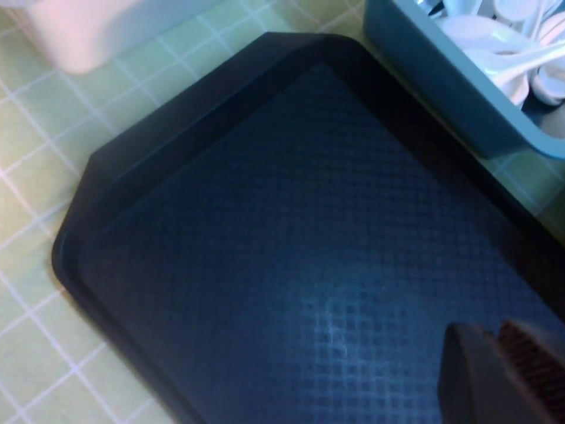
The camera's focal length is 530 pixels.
In the real scene, pixel [140, 283] and pixel [488, 376] are separated by 32.1 cm, point to point.
Pixel [17, 65] lies at a distance from pixel [2, 47] of about 1.9 cm.
From the lens, pixel [488, 376] is about 8.5 cm away.
Pixel [260, 90] appears at a camera distance of 42.2 cm.
The nearer to the camera, of pixel [62, 399] and pixel [2, 47], is pixel [62, 399].
